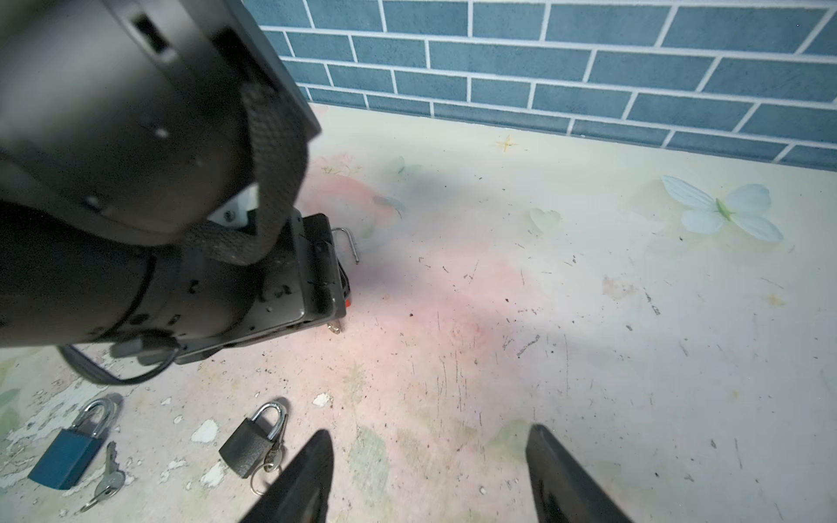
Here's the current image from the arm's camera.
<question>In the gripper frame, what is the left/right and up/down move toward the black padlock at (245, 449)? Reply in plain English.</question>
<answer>About 14.0cm left and 13.2cm down.</answer>
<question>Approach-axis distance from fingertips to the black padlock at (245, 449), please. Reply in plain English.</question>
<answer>Looks like 8.9cm.</answer>
